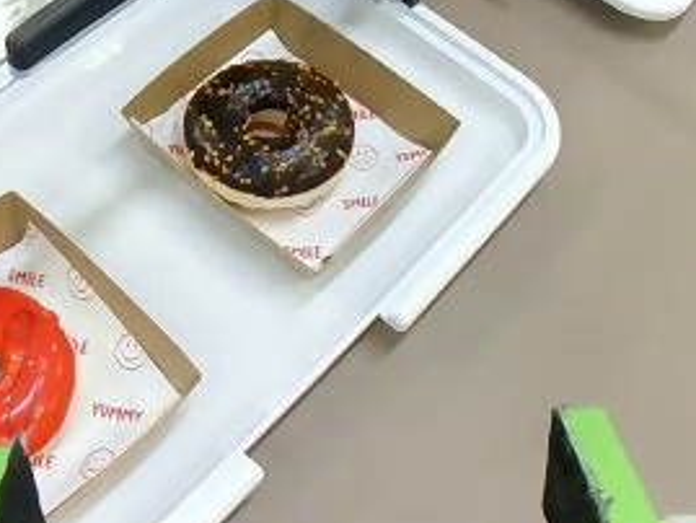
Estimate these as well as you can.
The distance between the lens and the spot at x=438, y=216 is 0.516 metres.
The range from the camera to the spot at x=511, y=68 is 0.546 metres.
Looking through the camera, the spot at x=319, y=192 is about 0.497 metres away.
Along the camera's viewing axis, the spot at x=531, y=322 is 0.505 metres out.
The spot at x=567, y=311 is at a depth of 0.510 metres.
